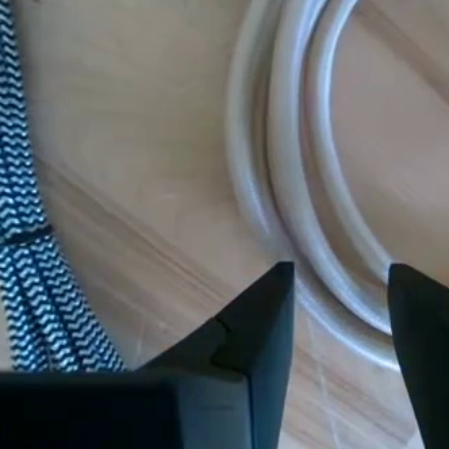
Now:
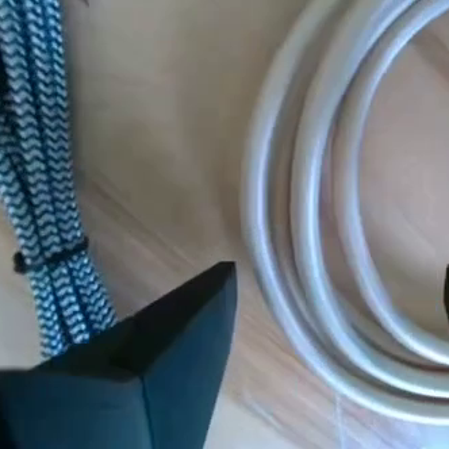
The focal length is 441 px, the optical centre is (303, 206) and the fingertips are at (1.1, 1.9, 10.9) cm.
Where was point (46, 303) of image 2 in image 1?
[9, 284]
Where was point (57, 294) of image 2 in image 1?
[19, 274]
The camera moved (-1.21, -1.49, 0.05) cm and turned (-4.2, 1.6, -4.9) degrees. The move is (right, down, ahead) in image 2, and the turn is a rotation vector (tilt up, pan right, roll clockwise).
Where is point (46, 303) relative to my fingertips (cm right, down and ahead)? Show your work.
Match in image 1: (9, 284)
Lens distortion: small
Corrected for the turn = (9, 284) rotated by (4.2, -1.6, 4.9) degrees = (-11, 226)
Shift in y = 226 - 303 = -77 px
Pixels from centre = 226 - 206 = 20 px
Depth = (focal length * move down - pixels from centre * move ahead) / shift = (441 * (-1.49) - 20 * 0.05) / (-77) = (-657.09 - 1) / (-77) = -658.09 / (-77) = 8.5 cm
Right of the camera = (x - centre x) * depth / focal length = (46 - 303) * 8.5 / 441 = -5.0 cm
Down from the camera = (y - centre y) * depth / focal length = (303 - 206) * 8.5 / 441 = 1.9 cm
Offset = (right, down, depth) - fingertips = (-5.0, 1.9, 8.5) - (1.1, 1.9, 10.9) = (-6.1, 0.0, -2.4) cm
Between the fingers? no
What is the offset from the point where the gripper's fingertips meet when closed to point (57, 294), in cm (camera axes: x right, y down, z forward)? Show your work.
Match in image 1: (19, 274)
Lens distortion: small
Corrected for the turn = (19, 274) rotated by (4.2, -1.6, 4.9) degrees = (0, 217)
Shift in y = 217 - 294 = -77 px
Pixels from centre = 217 - 206 = 11 px
Depth = (focal length * move down - pixels from centre * move ahead) / shift = (441 * (-1.49) - 11 * 0.05) / (-77) = (-657.09 - 0.55) / (-77) = -657.64 / (-77) = 8.5 cm
Right of the camera = (x - centre x) * depth / focal length = (57 - 303) * 8.5 / 441 = -4.7 cm
Down from the camera = (y - centre y) * depth / focal length = (294 - 206) * 8.5 / 441 = 1.7 cm
Offset = (right, down, depth) - fingertips = (-4.7, 1.7, 8.5) - (1.1, 1.9, 10.9) = (-5.8, -0.2, -2.4) cm
Between the fingers? no
